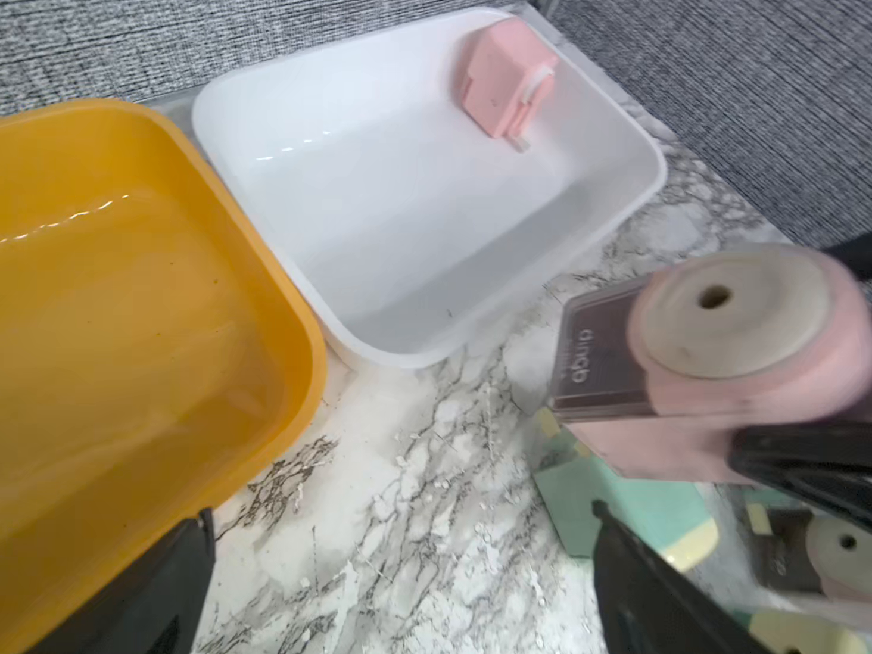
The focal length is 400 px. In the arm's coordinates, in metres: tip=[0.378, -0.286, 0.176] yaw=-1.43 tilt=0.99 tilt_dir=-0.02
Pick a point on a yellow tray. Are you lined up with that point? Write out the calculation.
Yellow tray: pixel (68, 347)
Where the gripper would land if it went straight down: (329, 540)
Offset right in the picture: about -0.168 m
Offset up in the picture: about 0.099 m
Picture right, in the arm's axes = (cos(yaw), sin(yaw)) = (cos(-1.43), sin(-1.43)) = (0.140, -0.990)
Picture up, in the arm's axes = (-sin(yaw), cos(yaw)) = (0.990, 0.140)
Move = offset right * picture right + offset up * picture up = -0.168 * (0.140, -0.990) + 0.099 * (0.990, 0.140) = (0.074, 0.180) m
Target = tip + move = (0.378, -0.286) + (0.074, 0.180) = (0.452, -0.106) m
Length of the move = sqrt(0.074^2 + 0.180^2) = 0.195 m
Lined up (within 0.02 m)? 0.195 >= 0.02, so no
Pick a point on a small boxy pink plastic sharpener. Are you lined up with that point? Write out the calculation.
Small boxy pink plastic sharpener: pixel (508, 77)
Where the gripper would land if it went straight down: (329, 540)
Offset right in the picture: about 0.131 m
Offset up in the picture: about 0.347 m
Picture right, in the arm's axes = (cos(yaw), sin(yaw)) = (cos(-1.43), sin(-1.43)) = (0.140, -0.990)
Picture up, in the arm's axes = (-sin(yaw), cos(yaw)) = (0.990, 0.140)
Move = offset right * picture right + offset up * picture up = 0.131 * (0.140, -0.990) + 0.347 * (0.990, 0.140) = (0.362, -0.081) m
Target = tip + move = (0.378, -0.286) + (0.362, -0.081) = (0.740, -0.367) m
Length of the move = sqrt(0.362^2 + (-0.081)^2) = 0.371 m
Lined up (within 0.02 m)? 0.371 >= 0.02, so no
